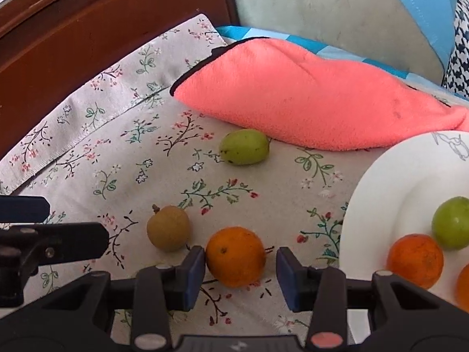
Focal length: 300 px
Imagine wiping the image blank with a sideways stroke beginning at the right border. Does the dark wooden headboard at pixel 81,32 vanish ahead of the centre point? No
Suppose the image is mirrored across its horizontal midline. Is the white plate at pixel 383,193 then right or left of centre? Right
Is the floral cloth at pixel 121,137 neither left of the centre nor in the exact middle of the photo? No
